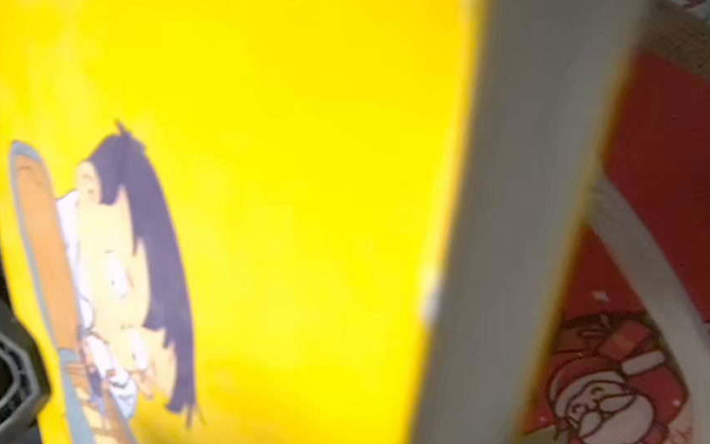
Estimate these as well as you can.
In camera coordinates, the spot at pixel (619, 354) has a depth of 29.1cm.
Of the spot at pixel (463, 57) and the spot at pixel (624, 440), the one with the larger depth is the spot at pixel (624, 440).
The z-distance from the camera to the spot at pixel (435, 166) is 4.2cm.
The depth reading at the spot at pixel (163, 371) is 7.8cm.
